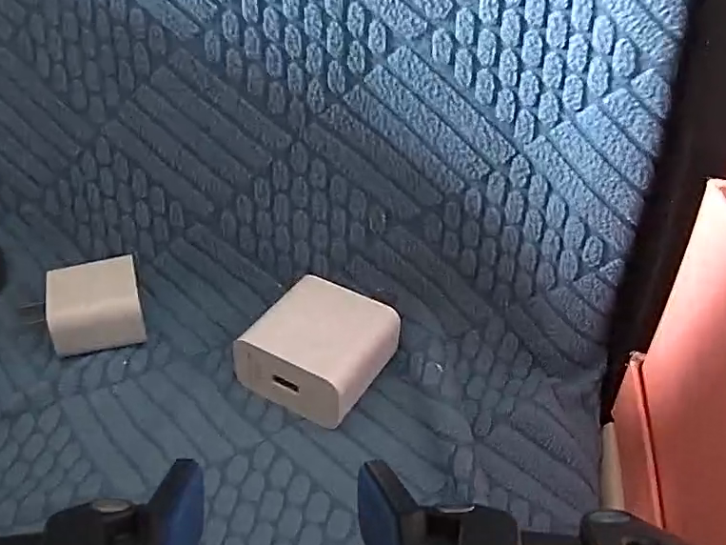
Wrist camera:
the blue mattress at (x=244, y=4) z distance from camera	24 cm.
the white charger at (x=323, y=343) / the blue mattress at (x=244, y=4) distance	13 cm.
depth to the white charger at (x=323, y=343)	27 cm.
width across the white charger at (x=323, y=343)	5 cm.
